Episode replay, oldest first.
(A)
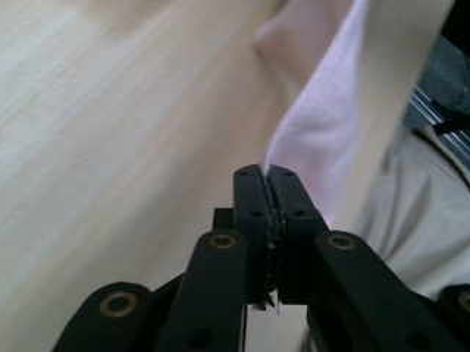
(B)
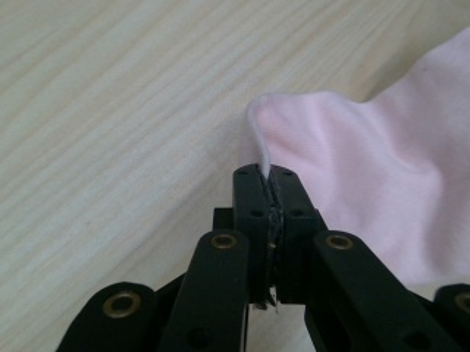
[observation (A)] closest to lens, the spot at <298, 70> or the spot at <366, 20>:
the spot at <298, 70>
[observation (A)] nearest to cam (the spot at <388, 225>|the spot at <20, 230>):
the spot at <20, 230>
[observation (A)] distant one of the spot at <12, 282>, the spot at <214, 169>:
the spot at <214, 169>
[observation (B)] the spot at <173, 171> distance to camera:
13 cm
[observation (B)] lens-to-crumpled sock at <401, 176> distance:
11 cm
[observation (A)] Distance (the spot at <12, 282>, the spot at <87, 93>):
8 cm
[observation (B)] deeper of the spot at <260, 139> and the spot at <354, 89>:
the spot at <354, 89>
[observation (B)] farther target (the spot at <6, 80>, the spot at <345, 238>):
the spot at <6, 80>
